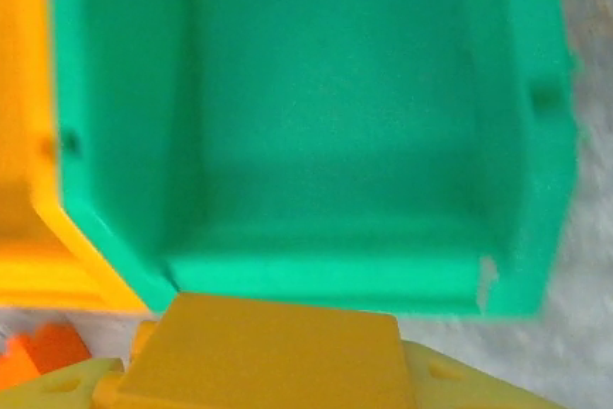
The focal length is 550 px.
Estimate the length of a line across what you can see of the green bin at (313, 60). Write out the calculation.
Physical size ≈ 11.9 cm
Edge pixels: (57, 75), (569, 75)
Size in pixels = 569 - 57 = 512 px
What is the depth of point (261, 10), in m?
0.206
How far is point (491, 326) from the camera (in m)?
0.184
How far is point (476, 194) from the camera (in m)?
0.182
